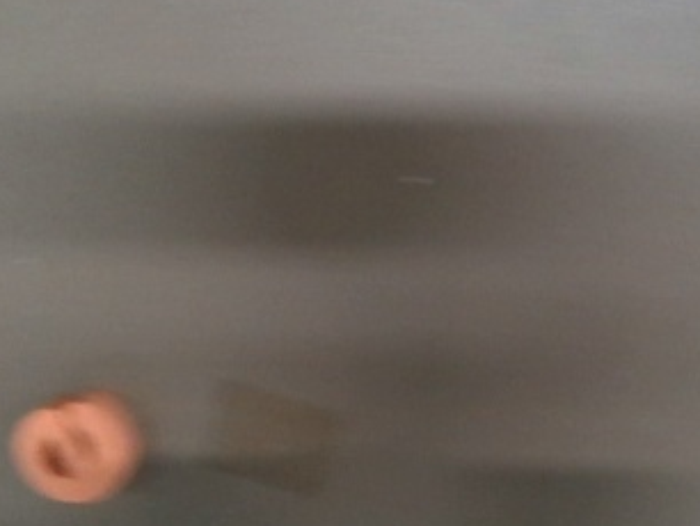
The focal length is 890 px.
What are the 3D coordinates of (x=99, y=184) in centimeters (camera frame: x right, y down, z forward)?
(-5.6, -1.8, 20.5)

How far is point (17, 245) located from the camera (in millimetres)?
211

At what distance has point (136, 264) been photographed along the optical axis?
20.8 centimetres

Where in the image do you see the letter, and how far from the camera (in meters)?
(74, 447), 0.213 meters

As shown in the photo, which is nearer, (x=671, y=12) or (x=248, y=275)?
(x=671, y=12)

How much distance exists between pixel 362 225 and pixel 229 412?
56mm

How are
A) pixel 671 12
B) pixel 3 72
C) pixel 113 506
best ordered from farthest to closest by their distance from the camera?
pixel 113 506
pixel 3 72
pixel 671 12

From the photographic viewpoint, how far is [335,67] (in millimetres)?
192

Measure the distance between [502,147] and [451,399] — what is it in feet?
0.19

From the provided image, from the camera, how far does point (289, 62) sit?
0.19 m

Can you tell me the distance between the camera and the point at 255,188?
0.656 feet

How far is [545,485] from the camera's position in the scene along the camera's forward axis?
0.21 m

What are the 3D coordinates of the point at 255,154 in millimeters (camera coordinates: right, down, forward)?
(-20, -24, 198)

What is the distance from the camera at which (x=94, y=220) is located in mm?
207

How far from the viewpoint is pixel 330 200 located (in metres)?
0.20

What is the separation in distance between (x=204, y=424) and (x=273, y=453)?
0.058 ft

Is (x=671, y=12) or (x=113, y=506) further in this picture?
(x=113, y=506)

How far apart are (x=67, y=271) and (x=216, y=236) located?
0.120ft
